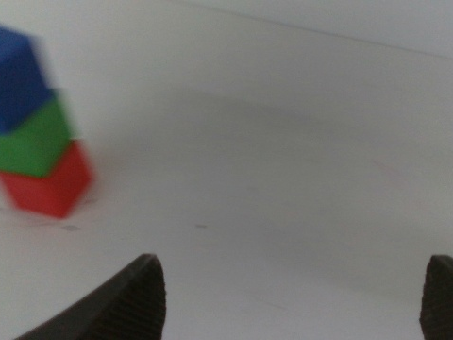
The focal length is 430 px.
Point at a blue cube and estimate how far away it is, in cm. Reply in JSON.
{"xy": [9, 90], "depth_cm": 29.7}
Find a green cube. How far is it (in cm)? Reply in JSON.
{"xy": [24, 152], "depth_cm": 32.5}
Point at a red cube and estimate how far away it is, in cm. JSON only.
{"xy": [47, 195], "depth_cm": 35.4}
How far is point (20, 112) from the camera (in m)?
0.310
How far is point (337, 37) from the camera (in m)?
0.585
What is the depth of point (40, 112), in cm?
32.3
